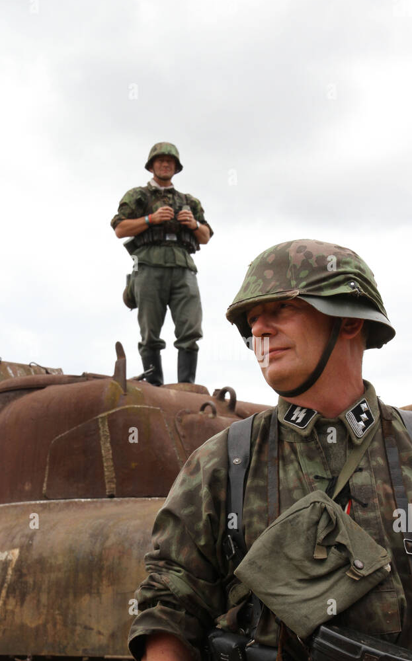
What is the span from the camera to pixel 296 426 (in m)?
2.37

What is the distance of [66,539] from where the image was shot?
224 inches

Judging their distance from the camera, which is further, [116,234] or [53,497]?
[116,234]

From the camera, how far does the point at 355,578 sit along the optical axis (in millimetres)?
2038

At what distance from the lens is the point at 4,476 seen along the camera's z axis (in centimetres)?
672

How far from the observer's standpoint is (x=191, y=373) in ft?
25.5

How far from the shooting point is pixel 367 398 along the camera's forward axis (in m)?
2.44

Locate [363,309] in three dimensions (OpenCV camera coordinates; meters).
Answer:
(0.44, -0.06, 2.41)

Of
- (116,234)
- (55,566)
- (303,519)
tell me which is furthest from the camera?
(116,234)

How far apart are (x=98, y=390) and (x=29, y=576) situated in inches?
56.3

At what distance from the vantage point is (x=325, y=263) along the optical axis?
243 centimetres

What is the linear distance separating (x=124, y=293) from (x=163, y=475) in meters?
2.39

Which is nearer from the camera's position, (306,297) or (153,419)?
(306,297)

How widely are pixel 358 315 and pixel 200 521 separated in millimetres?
698

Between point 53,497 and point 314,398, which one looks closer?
point 314,398

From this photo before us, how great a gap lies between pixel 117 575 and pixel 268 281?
11.2 ft

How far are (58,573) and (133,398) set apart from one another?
56.4 inches

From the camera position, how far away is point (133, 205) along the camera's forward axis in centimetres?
765

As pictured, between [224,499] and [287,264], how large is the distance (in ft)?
2.20

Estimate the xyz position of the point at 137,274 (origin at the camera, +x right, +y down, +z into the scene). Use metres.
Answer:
(-0.61, -0.49, 7.83)

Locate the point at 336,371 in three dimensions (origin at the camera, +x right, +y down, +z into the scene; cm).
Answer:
(36, 11, 242)

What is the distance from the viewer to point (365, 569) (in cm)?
204

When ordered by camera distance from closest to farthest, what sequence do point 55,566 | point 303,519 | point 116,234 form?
1. point 303,519
2. point 55,566
3. point 116,234
